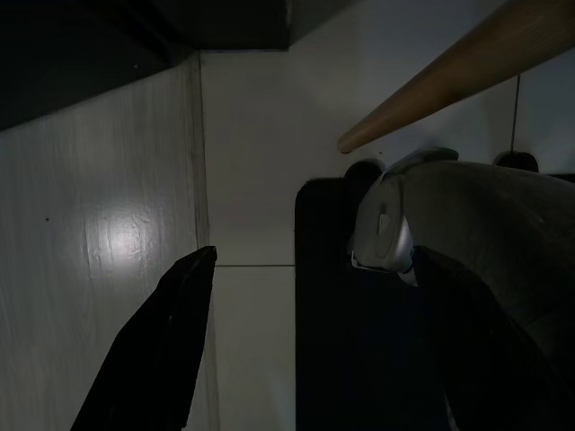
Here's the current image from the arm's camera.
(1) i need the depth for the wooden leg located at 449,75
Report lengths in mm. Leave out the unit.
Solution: 172
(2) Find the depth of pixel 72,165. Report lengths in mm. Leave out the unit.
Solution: 530
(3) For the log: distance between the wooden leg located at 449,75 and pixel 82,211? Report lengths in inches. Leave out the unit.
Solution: 21.1
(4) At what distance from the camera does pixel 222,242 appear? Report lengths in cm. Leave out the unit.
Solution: 55.2
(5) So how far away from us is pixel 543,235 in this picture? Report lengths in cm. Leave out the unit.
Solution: 11.8
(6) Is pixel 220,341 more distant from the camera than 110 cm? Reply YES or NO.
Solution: NO
